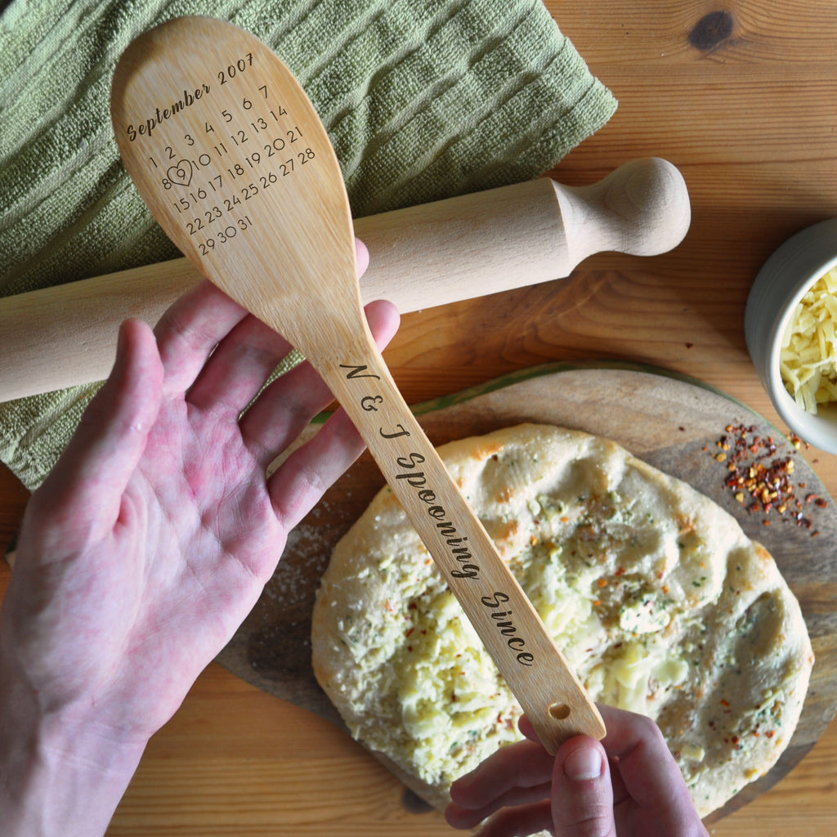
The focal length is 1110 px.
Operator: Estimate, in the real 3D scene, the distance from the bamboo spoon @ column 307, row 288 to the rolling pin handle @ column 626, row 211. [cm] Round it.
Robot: 14 cm.
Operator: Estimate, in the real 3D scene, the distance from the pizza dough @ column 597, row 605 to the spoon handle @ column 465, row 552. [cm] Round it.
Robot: 14 cm.
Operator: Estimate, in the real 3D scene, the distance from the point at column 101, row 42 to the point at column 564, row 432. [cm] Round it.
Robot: 27 cm.
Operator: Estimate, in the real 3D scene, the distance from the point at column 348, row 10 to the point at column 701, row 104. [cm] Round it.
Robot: 17 cm.
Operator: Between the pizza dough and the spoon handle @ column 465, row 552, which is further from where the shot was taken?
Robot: The pizza dough.
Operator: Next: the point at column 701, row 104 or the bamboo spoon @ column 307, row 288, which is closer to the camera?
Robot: The bamboo spoon @ column 307, row 288.
